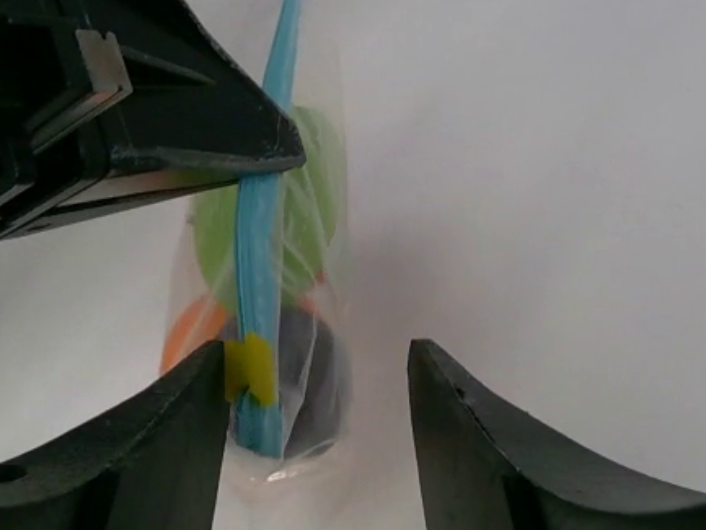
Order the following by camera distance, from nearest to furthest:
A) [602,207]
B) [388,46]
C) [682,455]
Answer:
[682,455], [602,207], [388,46]

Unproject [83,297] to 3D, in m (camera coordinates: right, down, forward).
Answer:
(-0.178, 0.022, 0.417)

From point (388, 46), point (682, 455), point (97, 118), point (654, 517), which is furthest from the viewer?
point (388, 46)

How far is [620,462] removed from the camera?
1.095 feet

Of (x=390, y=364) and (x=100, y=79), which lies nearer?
(x=100, y=79)

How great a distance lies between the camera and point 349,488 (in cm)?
34.3

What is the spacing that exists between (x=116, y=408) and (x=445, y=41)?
43.9cm

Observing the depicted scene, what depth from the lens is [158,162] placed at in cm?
12.0

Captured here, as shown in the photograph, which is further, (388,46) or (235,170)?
(388,46)

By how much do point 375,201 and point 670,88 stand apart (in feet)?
0.71

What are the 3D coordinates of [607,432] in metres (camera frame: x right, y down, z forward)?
(0.135, 0.089, 0.341)

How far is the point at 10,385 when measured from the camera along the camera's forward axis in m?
0.39

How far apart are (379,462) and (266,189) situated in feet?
0.74

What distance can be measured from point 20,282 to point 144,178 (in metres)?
0.36

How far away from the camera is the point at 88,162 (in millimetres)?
105

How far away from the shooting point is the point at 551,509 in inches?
2.39

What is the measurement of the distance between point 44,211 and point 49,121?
0.107 ft

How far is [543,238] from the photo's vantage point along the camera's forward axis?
0.40 metres

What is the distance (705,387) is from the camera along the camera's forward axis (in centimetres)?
34.6

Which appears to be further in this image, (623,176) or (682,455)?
(623,176)

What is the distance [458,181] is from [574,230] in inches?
3.12

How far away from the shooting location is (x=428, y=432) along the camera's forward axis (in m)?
0.12

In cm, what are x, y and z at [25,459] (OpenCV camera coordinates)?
(-4.2, 2.5, 8.0)
